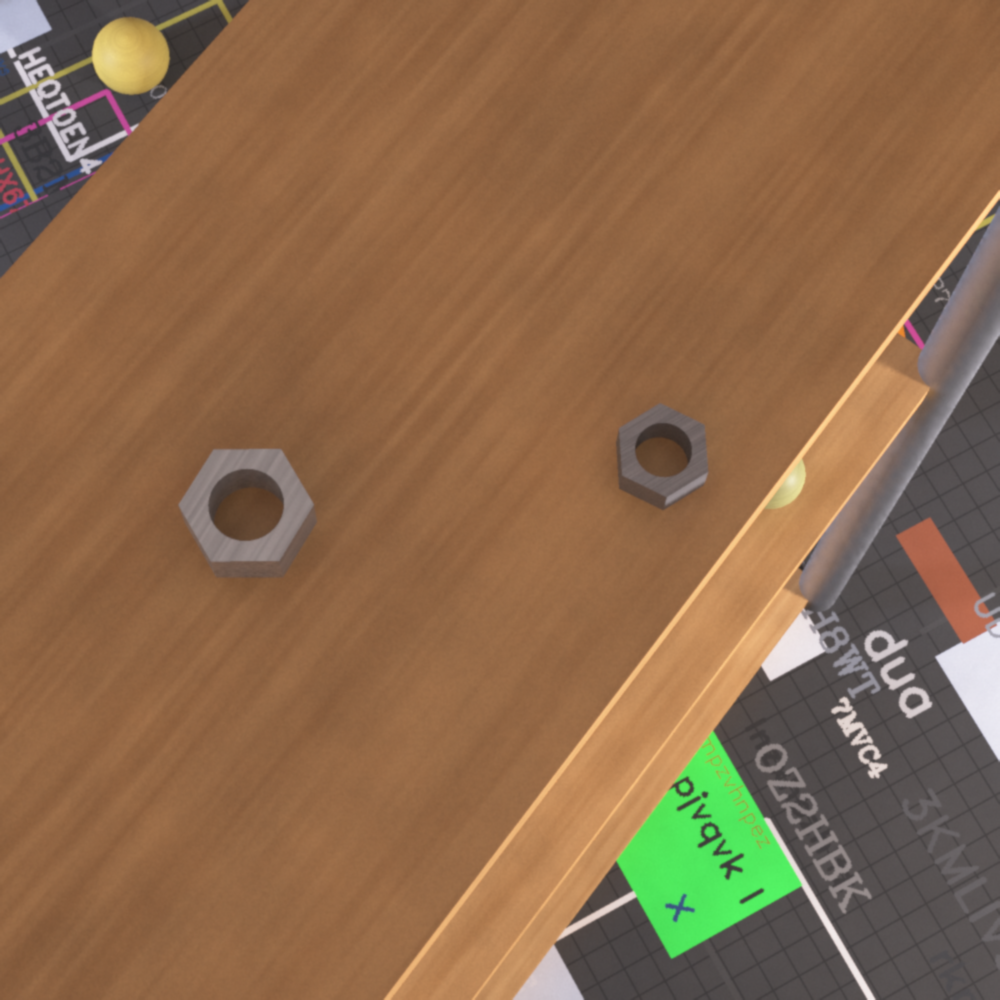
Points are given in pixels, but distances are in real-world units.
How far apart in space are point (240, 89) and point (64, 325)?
2.82 inches

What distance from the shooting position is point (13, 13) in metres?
1.263

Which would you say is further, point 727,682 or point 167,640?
point 727,682

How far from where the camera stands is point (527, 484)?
533mm

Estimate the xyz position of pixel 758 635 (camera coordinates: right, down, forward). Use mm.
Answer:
(127, 66, 1155)

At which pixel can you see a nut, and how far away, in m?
(232, 478), 0.522 m

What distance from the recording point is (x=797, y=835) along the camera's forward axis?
1140 mm

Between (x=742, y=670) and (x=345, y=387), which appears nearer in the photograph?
(x=345, y=387)

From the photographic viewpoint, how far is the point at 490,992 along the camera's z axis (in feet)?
3.611

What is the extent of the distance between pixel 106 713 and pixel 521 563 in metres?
0.097

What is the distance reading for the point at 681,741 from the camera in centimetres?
113.8

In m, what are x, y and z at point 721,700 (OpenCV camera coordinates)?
(0.108, 0.097, 1.145)

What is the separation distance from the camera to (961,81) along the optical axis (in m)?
0.565

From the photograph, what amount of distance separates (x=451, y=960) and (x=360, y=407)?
32.0 cm

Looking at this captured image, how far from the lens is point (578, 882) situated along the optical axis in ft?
3.664

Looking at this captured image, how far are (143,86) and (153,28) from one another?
0.030 meters

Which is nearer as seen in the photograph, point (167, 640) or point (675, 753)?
point (167, 640)

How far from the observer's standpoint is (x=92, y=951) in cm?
50.0
